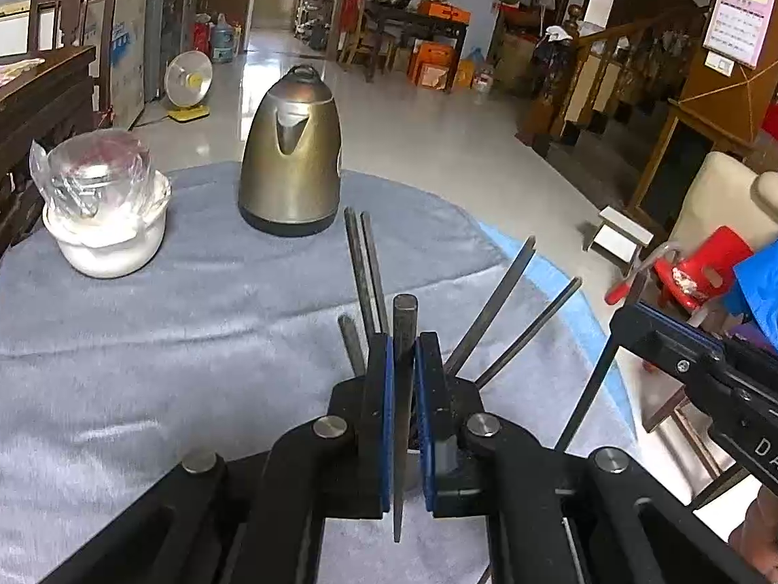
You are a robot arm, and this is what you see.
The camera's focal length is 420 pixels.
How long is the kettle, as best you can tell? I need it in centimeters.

24.6

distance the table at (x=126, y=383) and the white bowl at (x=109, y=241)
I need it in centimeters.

16.0

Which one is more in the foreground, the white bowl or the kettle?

white bowl

